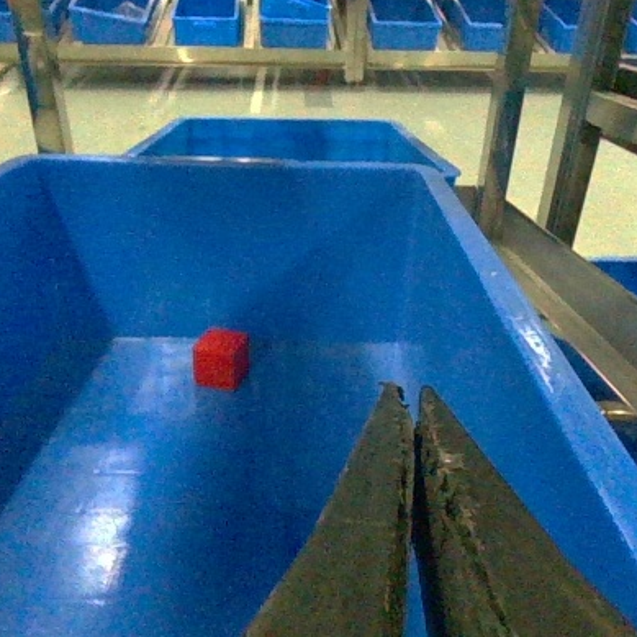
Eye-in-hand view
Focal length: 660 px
Which lies at the greater depth: the block near (x=220, y=359) or the crate near (x=506, y=325)? The more distant is the block.
Looking at the picture, what's the actual width of the block near (x=220, y=359)? Probably around 4.5 cm.
